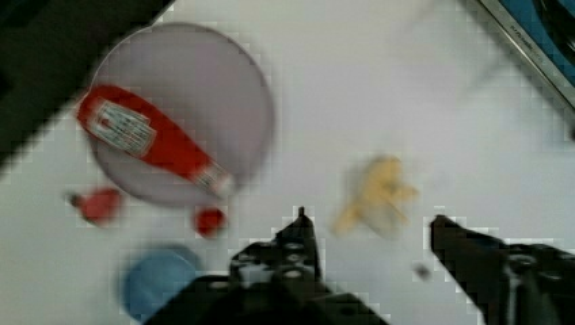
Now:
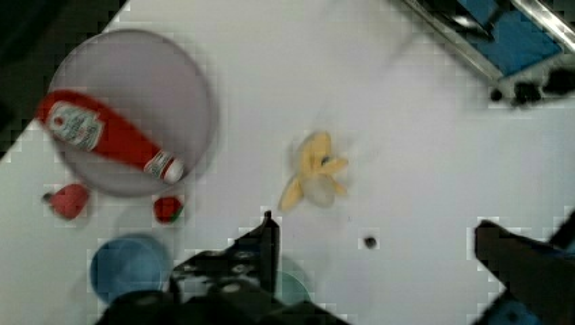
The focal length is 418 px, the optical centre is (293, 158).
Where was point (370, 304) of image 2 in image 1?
hidden
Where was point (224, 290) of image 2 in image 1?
on the gripper
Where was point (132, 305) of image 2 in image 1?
on the gripper
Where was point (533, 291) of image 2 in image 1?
on the gripper
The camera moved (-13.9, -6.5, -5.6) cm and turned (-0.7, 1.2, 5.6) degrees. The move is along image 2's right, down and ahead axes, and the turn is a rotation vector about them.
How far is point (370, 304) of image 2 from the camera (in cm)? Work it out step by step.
Match in image 1: hidden, so can't triangulate
Depth: about 62.2 cm
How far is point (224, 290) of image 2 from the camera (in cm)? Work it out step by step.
Match in image 1: it moves with the camera, so can't triangulate
Depth: about 9.9 cm
